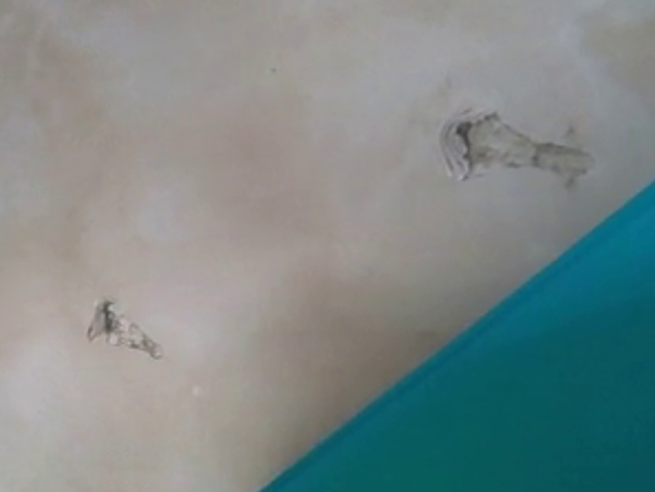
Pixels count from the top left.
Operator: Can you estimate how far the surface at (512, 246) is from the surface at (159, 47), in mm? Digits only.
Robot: 52
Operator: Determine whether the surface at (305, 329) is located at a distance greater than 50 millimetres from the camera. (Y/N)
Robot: Y
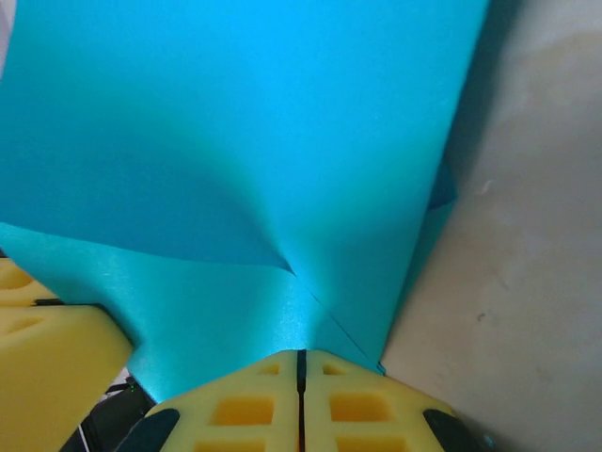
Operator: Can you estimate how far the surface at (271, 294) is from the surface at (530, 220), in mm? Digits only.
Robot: 61
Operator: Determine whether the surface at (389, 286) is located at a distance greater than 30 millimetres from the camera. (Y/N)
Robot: Y
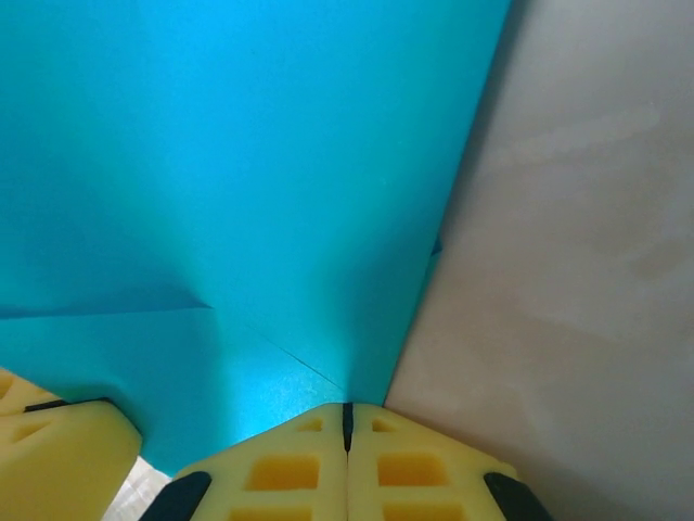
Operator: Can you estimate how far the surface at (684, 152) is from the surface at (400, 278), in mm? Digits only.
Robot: 40
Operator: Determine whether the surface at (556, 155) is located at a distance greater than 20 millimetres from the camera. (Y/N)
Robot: Y
